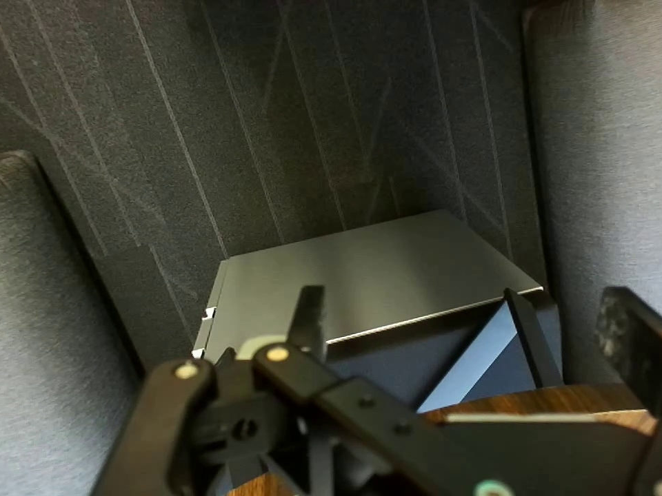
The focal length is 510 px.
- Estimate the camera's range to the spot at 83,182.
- Approx. 1.196 m
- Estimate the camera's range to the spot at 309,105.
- Approx. 1.181 m
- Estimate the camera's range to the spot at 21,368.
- Approx. 0.915 m
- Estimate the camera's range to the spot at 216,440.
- Approx. 0.114 m
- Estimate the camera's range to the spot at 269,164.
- Approx. 1.222 m
